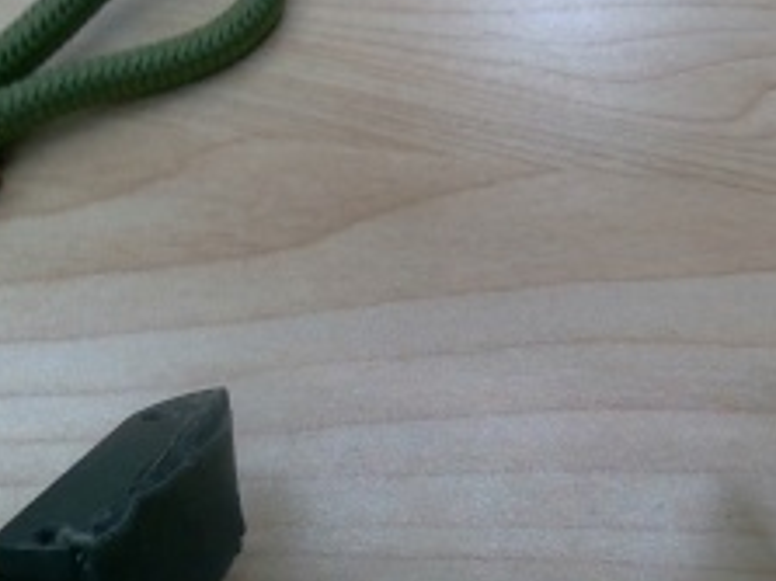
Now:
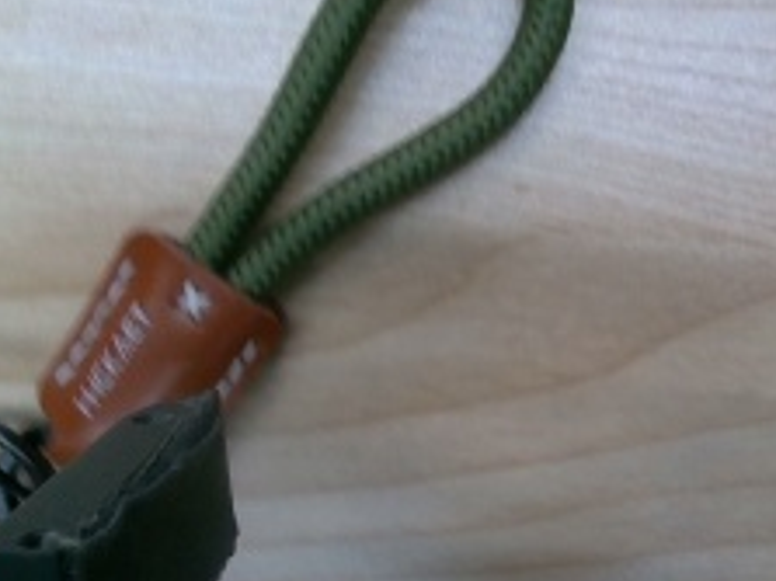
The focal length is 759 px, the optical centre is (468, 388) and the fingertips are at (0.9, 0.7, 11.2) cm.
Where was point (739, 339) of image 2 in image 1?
[427, 223]
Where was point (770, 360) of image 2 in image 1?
[458, 241]
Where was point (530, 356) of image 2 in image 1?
[229, 229]
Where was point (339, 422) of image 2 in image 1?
[26, 278]
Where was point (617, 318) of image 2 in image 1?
[313, 202]
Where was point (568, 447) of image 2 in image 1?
[256, 309]
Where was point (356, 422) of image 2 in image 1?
[44, 278]
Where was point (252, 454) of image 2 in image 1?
out of view
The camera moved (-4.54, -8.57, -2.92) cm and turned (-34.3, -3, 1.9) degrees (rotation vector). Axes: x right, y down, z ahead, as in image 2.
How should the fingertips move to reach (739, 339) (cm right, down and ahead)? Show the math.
Match in image 1: (427, 223)
Lens distortion: small
Without the rotation = (427, 223) rotated by (34.3, 3, -1.9) degrees = (442, -411)
Shift in y = -411 - 339 = -750 px
Pixels from centre = -411 - 388 = -799 px
Depth = (focal length * move down - pixels from centre * move ahead) / shift = (759 * (-8.57) - (-799) * (-2.92)) / (-750) = (-6504.63 - 2333.08) / (-750) = -8837.71 / (-750) = 11.8 cm
Right of the camera = (x - centre x) * depth / focal length = (739 - 468) * 11.8 / 759 = 4.2 cm
Down from the camera = (y - centre y) * depth / focal length = (339 - 388) * 11.8 / 759 = -0.8 cm
From the fingertips = (right, down, depth) - fingertips = (4.2, -0.8, 11.8) - (0.9, 0.7, 11.2) = (3.3, -1.5, 0.6) cm
Between the fingers? maybe
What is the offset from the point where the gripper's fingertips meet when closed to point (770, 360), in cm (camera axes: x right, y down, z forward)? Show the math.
Match in image 1: (458, 241)
Lens distortion: small
Without the rotation = (458, 241) rotated by (34.3, 3, -1.9) degrees = (487, -378)
Shift in y = -378 - 360 = -738 px
Pixels from centre = -378 - 388 = -766 px
Depth = (focal length * move down - pixels from centre * move ahead) / shift = (759 * (-8.57) - (-766) * (-2.92)) / (-738) = (-6504.63 - 2236.72) / (-738) = -8741.35 / (-738) = 11.8 cm
Right of the camera = (x - centre x) * depth / focal length = (770 - 468) * 11.8 / 759 = 4.7 cm
Down from the camera = (y - centre y) * depth / focal length = (360 - 388) * 11.8 / 759 = -0.4 cm
From the fingertips = (right, down, depth) - fingertips = (4.7, -0.4, 11.8) - (0.9, 0.7, 11.2) = (3.8, -1.1, 0.6) cm
Between the fingers? maybe
